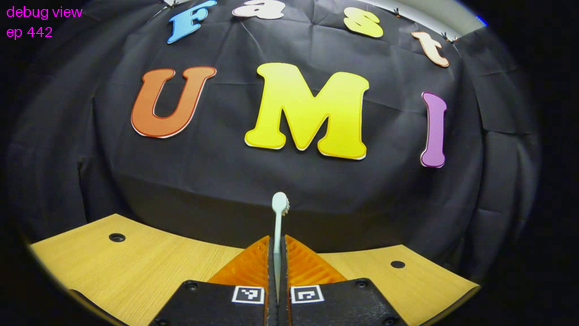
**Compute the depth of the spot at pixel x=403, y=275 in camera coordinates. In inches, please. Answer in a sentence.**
Its depth is about 12.6 inches.

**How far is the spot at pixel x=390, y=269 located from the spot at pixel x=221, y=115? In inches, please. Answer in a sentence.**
My estimate is 25.9 inches.

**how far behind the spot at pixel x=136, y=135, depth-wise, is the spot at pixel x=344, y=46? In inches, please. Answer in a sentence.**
The gap is 3.4 inches.

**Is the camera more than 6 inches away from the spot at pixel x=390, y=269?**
yes

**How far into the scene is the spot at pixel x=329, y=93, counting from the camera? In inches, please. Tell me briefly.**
Close to 17.9 inches.

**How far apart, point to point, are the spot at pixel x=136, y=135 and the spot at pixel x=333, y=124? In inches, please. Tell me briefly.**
22.5 inches

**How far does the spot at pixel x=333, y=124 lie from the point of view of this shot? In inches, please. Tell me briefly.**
17.7 inches from the camera.

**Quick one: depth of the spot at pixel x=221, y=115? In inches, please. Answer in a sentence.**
It's 16.9 inches away.

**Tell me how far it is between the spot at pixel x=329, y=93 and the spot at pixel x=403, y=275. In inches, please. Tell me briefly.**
23.6 inches or so.

